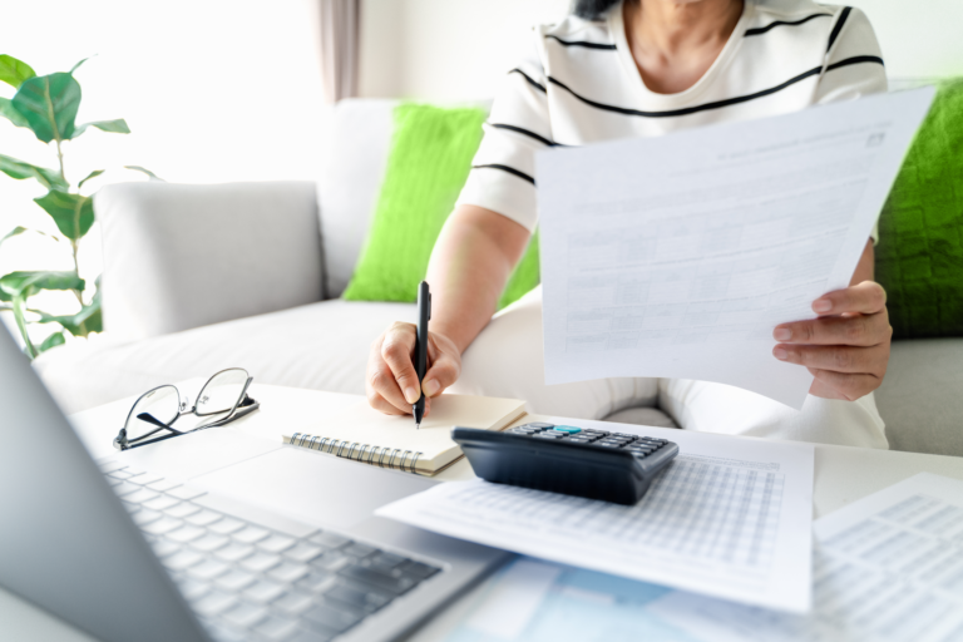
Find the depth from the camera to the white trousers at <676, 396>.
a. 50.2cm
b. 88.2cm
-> b
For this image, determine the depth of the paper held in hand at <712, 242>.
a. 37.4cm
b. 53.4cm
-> b
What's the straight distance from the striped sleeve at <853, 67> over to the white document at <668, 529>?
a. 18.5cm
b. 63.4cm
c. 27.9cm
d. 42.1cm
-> b
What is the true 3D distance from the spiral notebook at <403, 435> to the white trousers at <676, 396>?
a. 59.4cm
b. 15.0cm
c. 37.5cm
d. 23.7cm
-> c
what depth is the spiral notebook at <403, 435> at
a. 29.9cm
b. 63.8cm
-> b
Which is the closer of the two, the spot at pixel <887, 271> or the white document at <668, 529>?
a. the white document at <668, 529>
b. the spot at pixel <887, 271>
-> a
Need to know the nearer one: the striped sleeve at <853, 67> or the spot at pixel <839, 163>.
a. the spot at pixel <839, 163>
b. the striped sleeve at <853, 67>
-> a
